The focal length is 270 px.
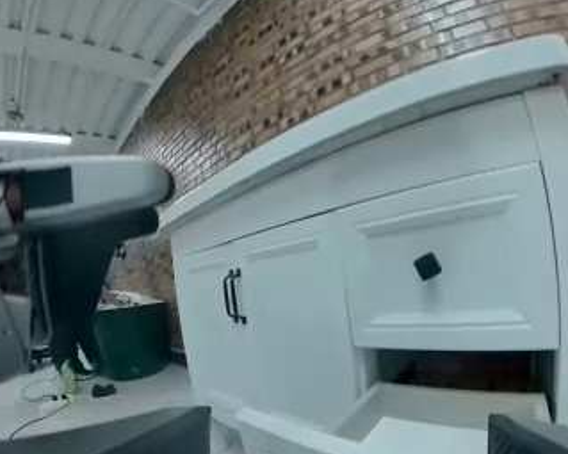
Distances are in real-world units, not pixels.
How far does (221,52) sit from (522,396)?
215.0cm

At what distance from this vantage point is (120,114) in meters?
3.447

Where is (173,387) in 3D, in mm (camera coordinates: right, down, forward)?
(-843, 1095, 1701)

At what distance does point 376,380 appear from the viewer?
1.227 ft

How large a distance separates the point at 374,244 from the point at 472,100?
229 millimetres

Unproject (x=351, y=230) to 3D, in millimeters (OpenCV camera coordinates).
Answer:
(99, 4, 390)

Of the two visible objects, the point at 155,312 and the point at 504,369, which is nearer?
the point at 504,369

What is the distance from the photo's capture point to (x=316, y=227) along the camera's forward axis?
440mm

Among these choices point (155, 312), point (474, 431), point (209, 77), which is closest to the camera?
point (474, 431)

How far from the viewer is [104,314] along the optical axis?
2.012 metres

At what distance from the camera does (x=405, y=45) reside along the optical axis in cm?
81.4

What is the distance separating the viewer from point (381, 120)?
0.342 m

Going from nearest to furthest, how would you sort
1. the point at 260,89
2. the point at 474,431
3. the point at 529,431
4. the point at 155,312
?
1. the point at 529,431
2. the point at 474,431
3. the point at 260,89
4. the point at 155,312

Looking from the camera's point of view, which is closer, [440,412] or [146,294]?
[440,412]

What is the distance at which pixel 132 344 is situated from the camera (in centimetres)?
202.1

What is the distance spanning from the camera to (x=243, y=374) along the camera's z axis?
1.915ft

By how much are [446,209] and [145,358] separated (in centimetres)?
247.1

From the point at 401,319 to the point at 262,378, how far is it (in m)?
0.361

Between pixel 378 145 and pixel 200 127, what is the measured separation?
1.673m

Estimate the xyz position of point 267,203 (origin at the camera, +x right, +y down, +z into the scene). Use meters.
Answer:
(-0.031, -0.045, 0.532)

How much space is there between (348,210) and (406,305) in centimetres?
16.3

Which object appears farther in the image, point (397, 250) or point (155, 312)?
point (155, 312)

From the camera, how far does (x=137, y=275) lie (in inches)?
111.95
